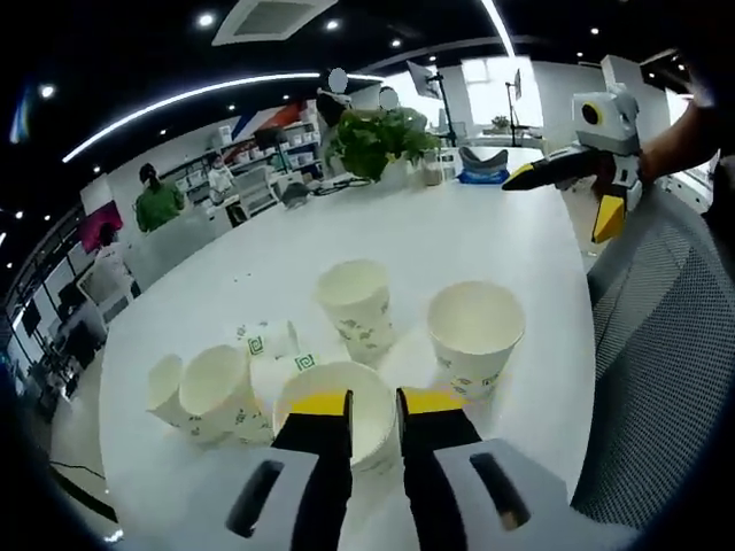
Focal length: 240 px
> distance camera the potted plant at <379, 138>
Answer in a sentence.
In this image, the depth of the potted plant at <379, 138> is roughly 0.665 meters.
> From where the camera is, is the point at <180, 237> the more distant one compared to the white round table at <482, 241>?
Yep
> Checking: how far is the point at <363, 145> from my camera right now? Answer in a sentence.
From the lens, the point at <363, 145> is about 0.663 meters away.
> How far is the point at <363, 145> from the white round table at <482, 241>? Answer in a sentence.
The straight-line distance between the point at <363, 145> and the white round table at <482, 241> is 0.484 meters.
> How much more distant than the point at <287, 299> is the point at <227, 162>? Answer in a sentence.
Seen from the camera, the point at <227, 162> lies further off than the point at <287, 299> by about 3.805 meters.
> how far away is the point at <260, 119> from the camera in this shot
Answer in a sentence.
The depth of the point at <260, 119> is 4.654 meters.
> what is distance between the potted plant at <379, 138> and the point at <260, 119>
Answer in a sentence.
The point at <260, 119> lies at a distance from the potted plant at <379, 138> of about 5.968 meters.
